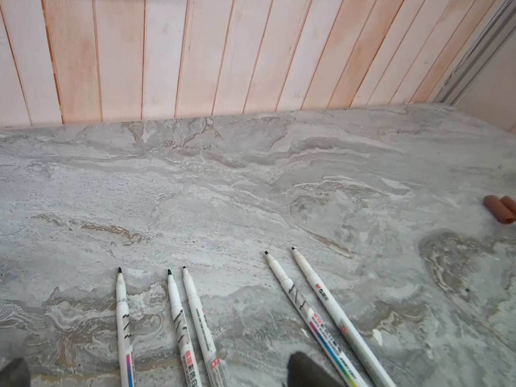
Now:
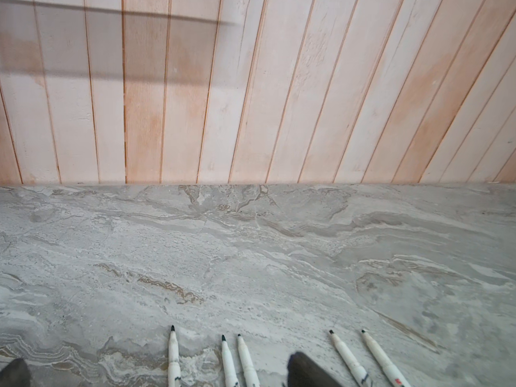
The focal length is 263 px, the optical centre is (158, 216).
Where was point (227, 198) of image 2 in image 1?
[173, 134]
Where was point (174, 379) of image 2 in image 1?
[122, 317]
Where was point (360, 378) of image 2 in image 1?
[288, 288]
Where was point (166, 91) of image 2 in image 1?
[95, 7]
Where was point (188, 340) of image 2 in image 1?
[135, 279]
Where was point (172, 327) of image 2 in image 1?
[120, 269]
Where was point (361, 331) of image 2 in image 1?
[291, 248]
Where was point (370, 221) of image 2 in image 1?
[306, 147]
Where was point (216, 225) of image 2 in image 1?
[162, 163]
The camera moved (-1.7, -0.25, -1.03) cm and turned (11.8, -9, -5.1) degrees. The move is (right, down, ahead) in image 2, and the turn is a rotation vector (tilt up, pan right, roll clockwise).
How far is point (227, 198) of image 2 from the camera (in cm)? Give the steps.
Same point in image 1: (173, 134)
Lens distortion: small
Corrected for the turn = (173, 134) rotated by (-11.8, 9, 5.1) degrees = (219, 193)
Parallax in x = 219 − 227 = -8 px, too small to triangulate
Depth by eye ≈ 41.9 cm
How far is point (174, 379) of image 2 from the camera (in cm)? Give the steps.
Same point in image 1: (122, 317)
Lens distortion: small, but non-square pixels can throw off triangulation
Depth by eye ≈ 19.3 cm
